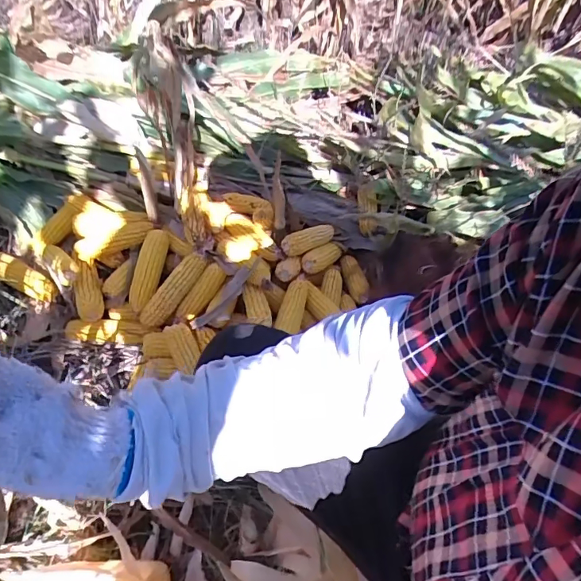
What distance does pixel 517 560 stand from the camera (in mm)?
239

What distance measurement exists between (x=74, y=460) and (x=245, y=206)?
961 mm

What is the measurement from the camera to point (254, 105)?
4.365 feet

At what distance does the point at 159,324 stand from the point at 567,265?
82.3 centimetres

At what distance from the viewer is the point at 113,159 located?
118.9cm

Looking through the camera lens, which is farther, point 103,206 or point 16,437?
point 103,206

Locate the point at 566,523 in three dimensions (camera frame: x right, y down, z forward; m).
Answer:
(0.135, 0.114, 0.221)

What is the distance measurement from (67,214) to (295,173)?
59.2cm

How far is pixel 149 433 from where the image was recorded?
12.07 inches

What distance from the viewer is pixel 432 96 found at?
1365 mm

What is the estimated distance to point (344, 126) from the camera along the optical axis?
1.356 metres

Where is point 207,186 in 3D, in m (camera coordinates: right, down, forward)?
(-0.218, -0.274, 1.231)

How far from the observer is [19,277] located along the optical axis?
0.998 m

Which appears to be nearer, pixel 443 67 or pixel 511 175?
pixel 511 175

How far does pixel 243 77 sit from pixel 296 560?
1317 mm

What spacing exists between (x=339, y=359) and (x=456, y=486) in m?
0.123

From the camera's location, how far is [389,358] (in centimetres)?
35.5

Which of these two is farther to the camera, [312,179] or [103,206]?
[312,179]

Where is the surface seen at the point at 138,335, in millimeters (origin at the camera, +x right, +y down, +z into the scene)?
(-311, 93, 946)

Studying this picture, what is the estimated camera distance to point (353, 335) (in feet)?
1.234

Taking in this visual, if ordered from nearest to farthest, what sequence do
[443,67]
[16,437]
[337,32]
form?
[16,437]
[443,67]
[337,32]

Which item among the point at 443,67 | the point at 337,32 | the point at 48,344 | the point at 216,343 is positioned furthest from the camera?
the point at 337,32

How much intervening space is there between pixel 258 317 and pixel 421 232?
452mm
